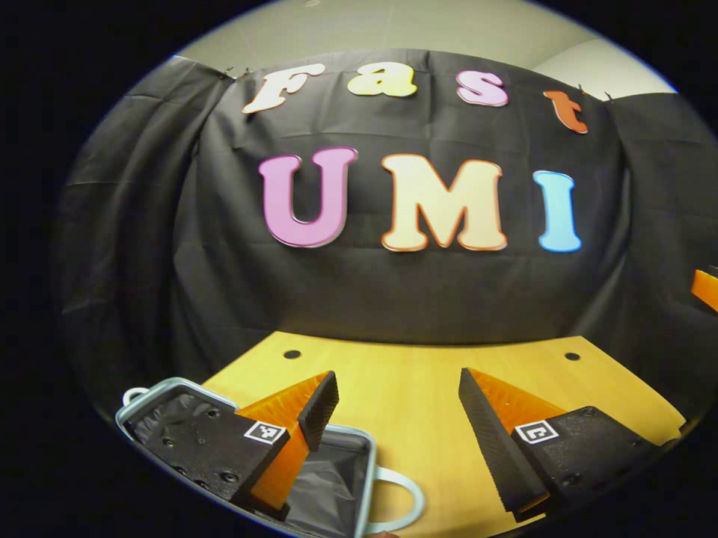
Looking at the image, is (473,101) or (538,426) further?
(473,101)

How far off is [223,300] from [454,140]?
3.194ft

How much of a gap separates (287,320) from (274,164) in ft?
1.869

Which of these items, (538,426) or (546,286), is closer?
(538,426)

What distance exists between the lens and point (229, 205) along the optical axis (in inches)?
27.96

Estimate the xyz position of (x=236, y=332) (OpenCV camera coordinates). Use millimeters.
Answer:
(-481, 266, 809)

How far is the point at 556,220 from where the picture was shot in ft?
1.714

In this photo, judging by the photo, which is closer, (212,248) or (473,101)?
(473,101)

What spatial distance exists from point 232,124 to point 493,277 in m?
1.089

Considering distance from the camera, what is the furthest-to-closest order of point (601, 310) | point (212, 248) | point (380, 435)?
point (212, 248), point (601, 310), point (380, 435)

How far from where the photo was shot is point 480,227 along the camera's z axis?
1.873ft

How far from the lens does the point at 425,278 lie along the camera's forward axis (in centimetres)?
62.8

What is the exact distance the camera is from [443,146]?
560mm

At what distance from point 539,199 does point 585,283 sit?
36.0 centimetres

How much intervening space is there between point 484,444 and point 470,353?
0.593 meters

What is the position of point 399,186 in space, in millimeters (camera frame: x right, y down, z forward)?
(100, -247, 588)

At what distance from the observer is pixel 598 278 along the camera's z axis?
0.495 meters

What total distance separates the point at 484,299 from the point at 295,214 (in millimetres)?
610

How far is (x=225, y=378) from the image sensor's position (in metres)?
0.487

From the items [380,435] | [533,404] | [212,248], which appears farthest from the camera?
[212,248]

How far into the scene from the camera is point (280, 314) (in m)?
0.772

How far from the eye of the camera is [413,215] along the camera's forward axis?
596mm

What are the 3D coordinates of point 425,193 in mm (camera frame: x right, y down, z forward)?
(167, -225, 580)
